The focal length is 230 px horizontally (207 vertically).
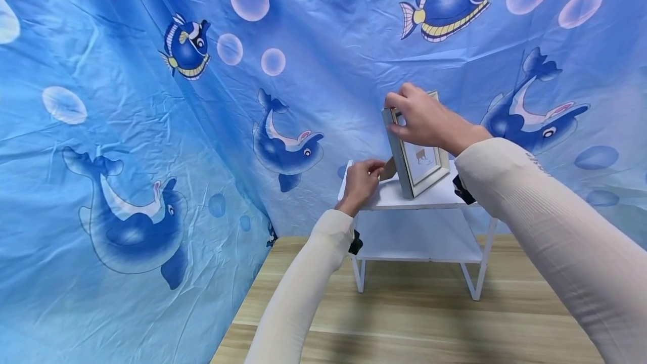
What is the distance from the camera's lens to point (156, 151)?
20.34 inches

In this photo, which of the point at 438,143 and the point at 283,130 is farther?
the point at 283,130

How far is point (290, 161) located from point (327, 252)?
1.448 feet

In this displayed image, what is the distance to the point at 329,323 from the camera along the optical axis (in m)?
0.60

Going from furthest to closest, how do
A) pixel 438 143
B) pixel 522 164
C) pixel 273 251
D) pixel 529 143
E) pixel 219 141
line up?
pixel 273 251 → pixel 219 141 → pixel 529 143 → pixel 438 143 → pixel 522 164

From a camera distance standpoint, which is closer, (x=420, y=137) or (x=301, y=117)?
(x=420, y=137)

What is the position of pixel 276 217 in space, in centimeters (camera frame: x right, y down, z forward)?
(-19.9, 15.1, 88.1)

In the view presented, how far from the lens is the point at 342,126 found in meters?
0.63

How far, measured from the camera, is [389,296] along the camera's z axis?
620 millimetres

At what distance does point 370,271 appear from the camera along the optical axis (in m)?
0.71

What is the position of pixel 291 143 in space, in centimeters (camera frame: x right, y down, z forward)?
(-11.0, -12.6, 69.6)

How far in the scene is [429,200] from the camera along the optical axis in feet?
1.50

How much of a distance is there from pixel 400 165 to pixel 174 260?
531mm

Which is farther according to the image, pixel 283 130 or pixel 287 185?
pixel 287 185

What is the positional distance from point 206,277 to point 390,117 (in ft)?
2.00

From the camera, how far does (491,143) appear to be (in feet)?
0.87

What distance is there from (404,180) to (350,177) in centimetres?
10.3

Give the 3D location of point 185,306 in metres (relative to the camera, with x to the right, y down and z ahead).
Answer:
(-0.334, 0.324, 0.548)

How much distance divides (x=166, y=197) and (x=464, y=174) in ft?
1.93

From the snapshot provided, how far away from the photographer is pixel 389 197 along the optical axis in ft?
1.62

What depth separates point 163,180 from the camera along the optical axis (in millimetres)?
526

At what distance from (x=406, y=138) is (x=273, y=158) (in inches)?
18.79

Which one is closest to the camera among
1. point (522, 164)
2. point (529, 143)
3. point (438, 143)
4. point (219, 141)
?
point (522, 164)
